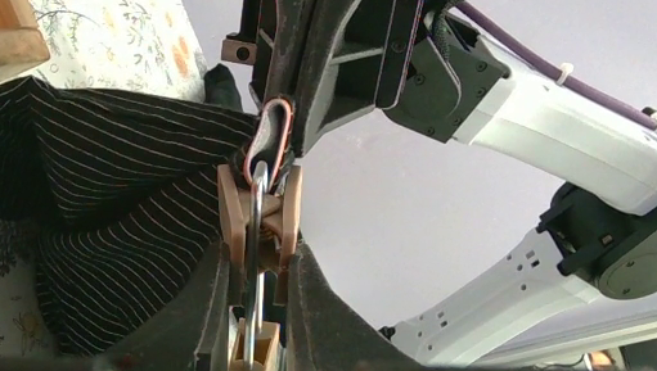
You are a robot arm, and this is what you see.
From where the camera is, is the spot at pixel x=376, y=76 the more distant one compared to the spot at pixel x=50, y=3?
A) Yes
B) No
B)
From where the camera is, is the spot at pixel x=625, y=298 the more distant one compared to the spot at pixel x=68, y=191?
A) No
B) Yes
B)
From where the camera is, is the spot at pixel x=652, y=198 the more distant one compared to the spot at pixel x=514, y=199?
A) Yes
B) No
B)
